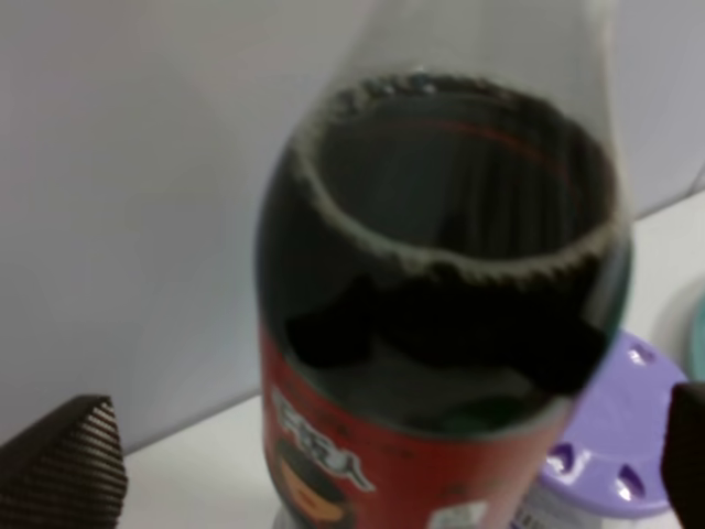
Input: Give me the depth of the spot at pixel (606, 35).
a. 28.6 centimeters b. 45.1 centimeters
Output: a
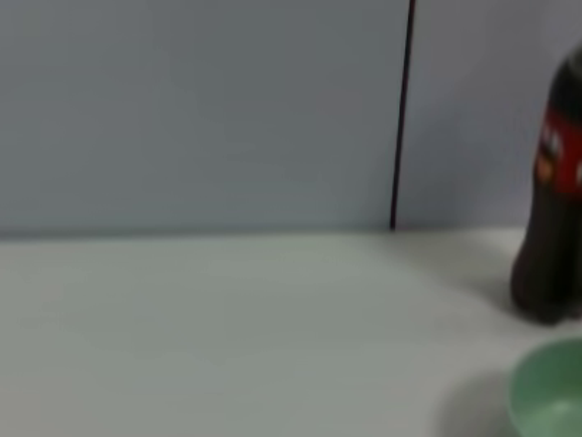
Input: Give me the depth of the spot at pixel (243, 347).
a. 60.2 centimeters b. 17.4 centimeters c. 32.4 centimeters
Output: a
